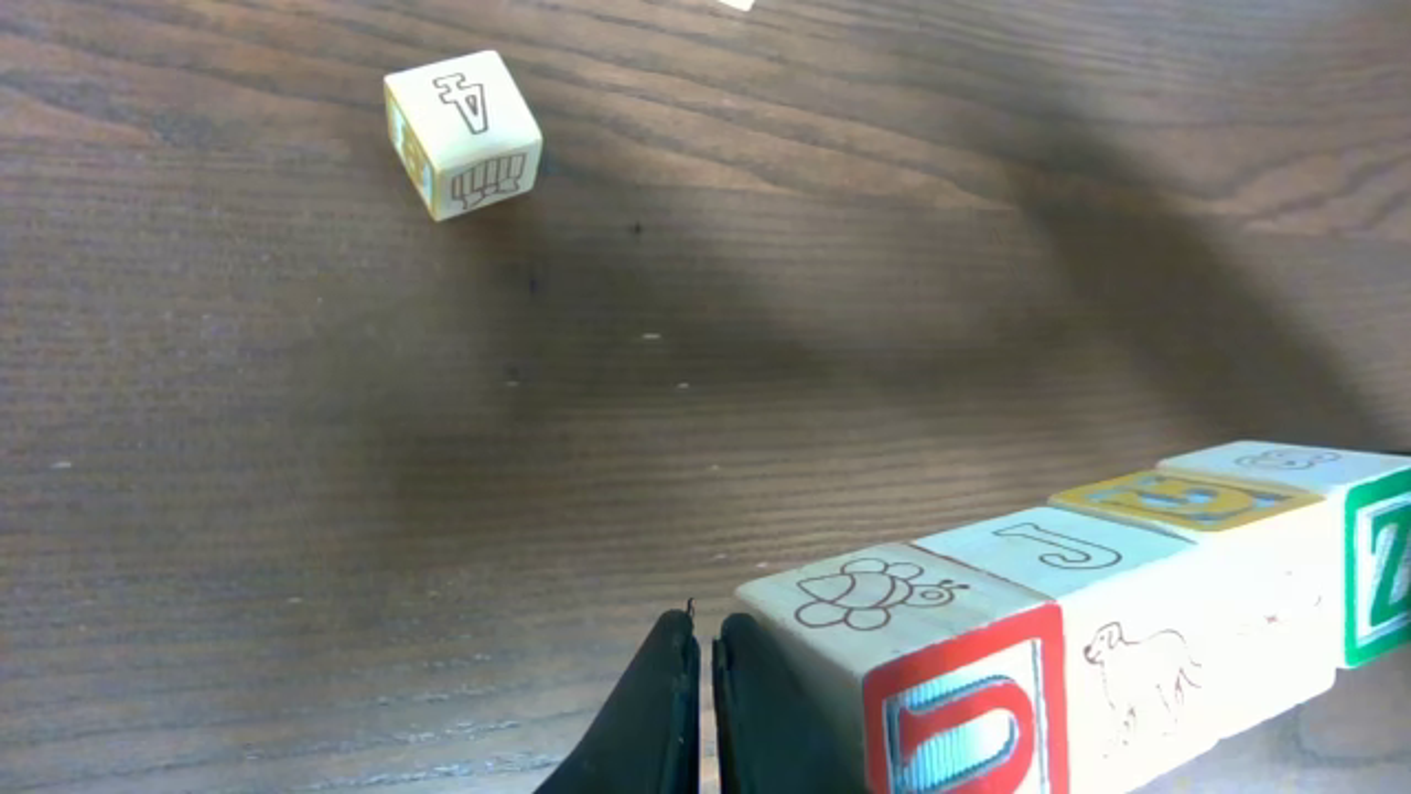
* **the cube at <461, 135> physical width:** 3.9 centimeters
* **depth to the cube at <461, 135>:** 18.1 centimeters
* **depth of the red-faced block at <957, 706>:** 8.1 centimeters
